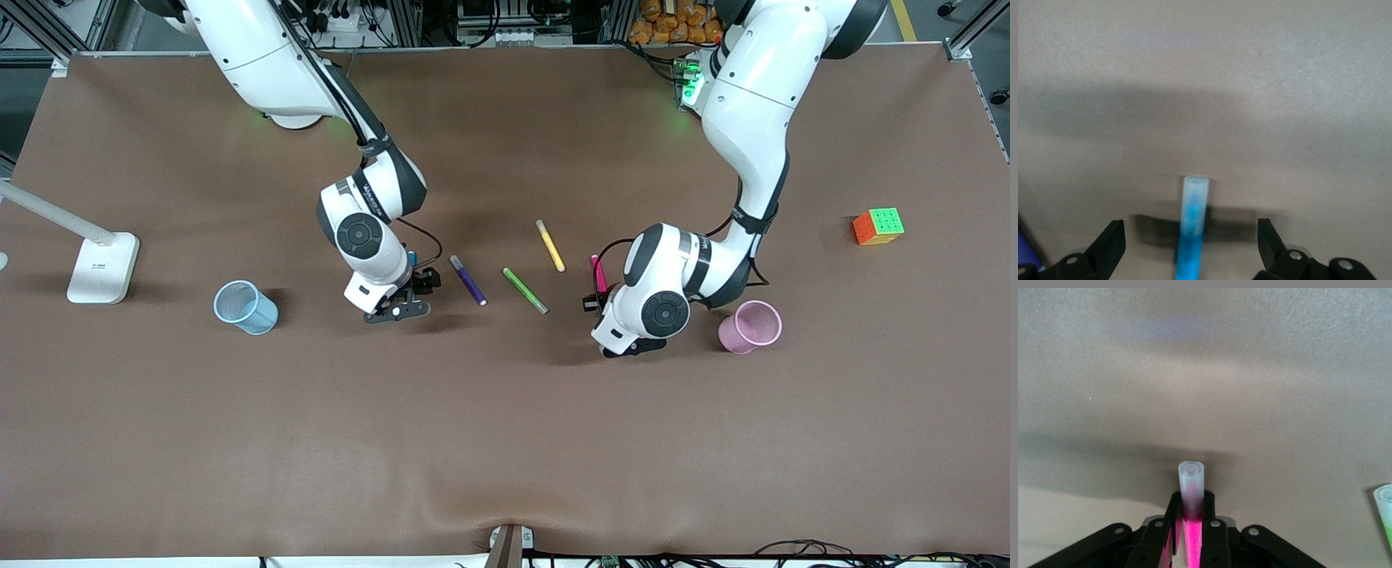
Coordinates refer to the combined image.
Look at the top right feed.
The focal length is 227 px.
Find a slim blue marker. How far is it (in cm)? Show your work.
Location: (1192, 234)
Edges: (1179, 227), (1203, 229)
Apparent size = sqrt((1203 - 1179)^2 + (229 - 227)^2) = 24 px
Physical size ≈ 1.5 cm
Distance = focal length * physical size / apparent size = 227 * 1.5 / 24 = 14.2 cm
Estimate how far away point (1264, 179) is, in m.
0.143
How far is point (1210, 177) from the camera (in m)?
0.144
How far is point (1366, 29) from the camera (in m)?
0.124
